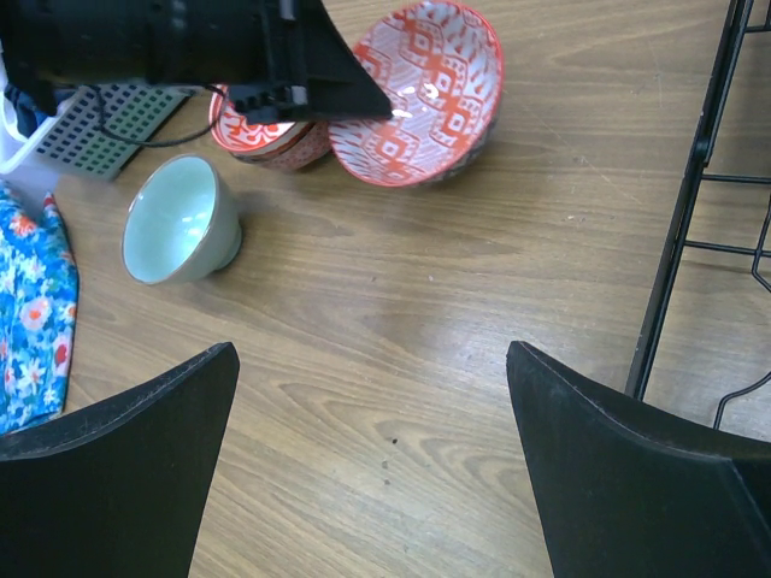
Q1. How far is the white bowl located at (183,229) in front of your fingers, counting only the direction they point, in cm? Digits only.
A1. 24.8

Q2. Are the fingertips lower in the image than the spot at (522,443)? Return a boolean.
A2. false

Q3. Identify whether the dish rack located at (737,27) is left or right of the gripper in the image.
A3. right

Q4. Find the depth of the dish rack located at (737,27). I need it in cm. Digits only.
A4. 20.6

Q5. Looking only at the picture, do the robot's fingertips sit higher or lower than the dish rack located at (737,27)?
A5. lower

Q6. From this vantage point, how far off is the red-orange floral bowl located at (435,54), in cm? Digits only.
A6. 31.2

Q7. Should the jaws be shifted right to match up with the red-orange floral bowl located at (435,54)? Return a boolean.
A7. true

